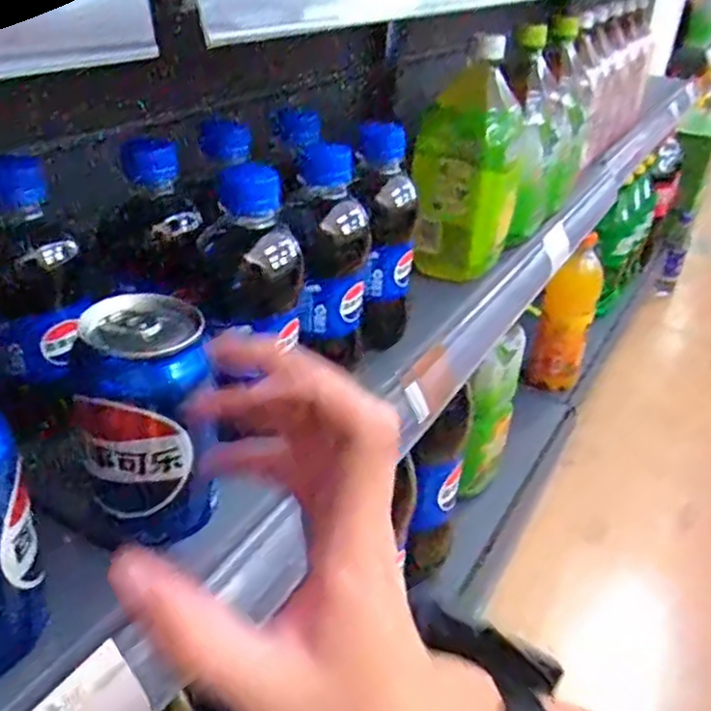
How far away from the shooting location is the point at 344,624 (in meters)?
0.21

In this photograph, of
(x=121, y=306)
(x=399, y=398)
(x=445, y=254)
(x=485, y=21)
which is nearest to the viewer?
(x=121, y=306)

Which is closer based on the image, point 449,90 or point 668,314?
point 449,90

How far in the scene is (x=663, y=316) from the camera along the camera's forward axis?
2.09 metres

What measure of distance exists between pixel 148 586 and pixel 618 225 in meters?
1.47

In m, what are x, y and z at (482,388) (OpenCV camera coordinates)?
(0.164, 0.043, 0.912)

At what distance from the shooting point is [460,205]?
1.962 feet

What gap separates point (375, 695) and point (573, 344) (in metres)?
1.05

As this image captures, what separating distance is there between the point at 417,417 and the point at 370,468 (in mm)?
294

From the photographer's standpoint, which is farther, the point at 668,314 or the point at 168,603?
the point at 668,314

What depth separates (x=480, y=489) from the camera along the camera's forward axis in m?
1.01

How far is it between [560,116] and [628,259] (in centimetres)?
94.8

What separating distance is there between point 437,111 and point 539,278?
0.24 metres

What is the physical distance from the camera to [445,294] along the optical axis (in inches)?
25.44

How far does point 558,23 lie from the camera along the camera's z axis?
0.71 m

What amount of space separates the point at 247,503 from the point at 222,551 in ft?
0.09

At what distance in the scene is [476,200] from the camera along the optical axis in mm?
595

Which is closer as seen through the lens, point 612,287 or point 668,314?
point 612,287

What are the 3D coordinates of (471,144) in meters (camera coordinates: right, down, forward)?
(0.095, -0.172, 0.576)

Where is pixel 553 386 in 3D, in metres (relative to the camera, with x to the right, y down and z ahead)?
(0.349, 0.055, 1.245)

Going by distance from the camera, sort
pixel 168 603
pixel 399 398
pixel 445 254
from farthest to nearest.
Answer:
pixel 445 254
pixel 399 398
pixel 168 603

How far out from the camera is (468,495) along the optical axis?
1.01 metres

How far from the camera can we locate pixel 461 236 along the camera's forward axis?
24.07 inches
